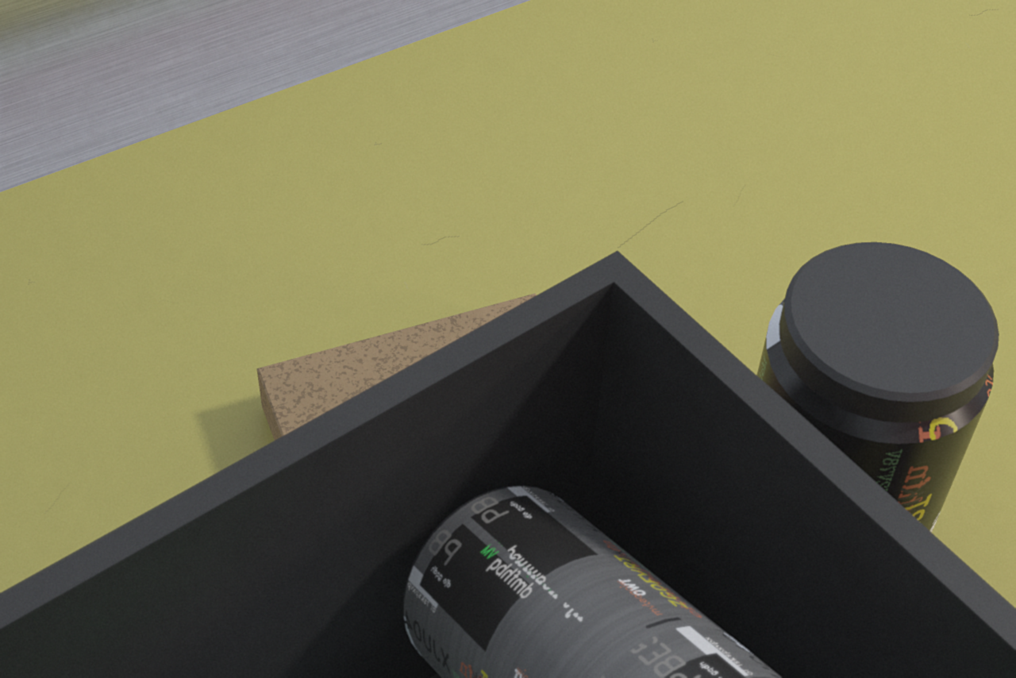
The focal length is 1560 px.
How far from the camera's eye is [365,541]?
0.472 metres

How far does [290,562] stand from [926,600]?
0.178 metres

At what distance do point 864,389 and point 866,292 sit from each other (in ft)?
0.137

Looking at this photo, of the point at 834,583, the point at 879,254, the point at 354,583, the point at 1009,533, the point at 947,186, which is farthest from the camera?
the point at 947,186

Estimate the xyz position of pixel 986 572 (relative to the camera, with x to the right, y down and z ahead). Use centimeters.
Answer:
(18.6, 9.1, 60.5)

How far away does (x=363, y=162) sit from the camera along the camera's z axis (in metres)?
0.747

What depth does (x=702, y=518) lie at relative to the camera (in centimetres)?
49.1

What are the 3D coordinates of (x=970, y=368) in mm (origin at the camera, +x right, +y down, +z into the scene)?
(149, 10, 501)

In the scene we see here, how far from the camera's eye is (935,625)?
1.355 feet

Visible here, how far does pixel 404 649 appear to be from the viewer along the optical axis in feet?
1.758

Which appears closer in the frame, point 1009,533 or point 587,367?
point 587,367

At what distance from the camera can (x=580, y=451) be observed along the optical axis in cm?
52.5

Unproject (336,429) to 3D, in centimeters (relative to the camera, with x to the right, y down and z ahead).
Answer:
(-4.7, 2.5, 42.7)

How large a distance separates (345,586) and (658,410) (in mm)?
111

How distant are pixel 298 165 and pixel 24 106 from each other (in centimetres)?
15.1

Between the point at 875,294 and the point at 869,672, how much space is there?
0.438 feet

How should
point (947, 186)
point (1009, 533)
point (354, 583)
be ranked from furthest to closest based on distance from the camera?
point (947, 186)
point (1009, 533)
point (354, 583)

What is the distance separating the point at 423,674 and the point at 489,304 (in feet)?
0.621

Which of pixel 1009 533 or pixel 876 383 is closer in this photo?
pixel 876 383

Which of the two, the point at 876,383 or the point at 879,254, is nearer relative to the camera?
the point at 876,383

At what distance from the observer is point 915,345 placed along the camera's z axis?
0.507 metres

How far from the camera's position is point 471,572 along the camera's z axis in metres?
0.457

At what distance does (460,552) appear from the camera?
0.464 m
